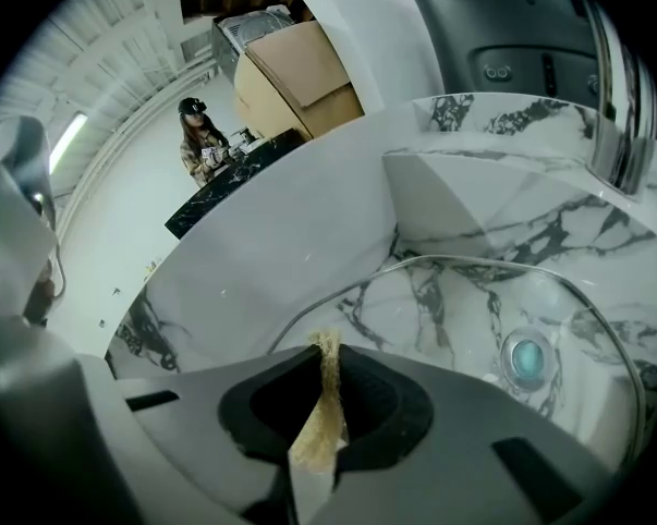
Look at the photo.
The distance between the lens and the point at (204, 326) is 122 mm.
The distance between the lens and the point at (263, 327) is 159 mm.
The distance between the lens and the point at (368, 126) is 124 mm.
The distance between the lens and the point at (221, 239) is 105 mm.
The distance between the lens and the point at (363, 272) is 211 mm.
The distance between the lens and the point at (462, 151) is 90 mm.
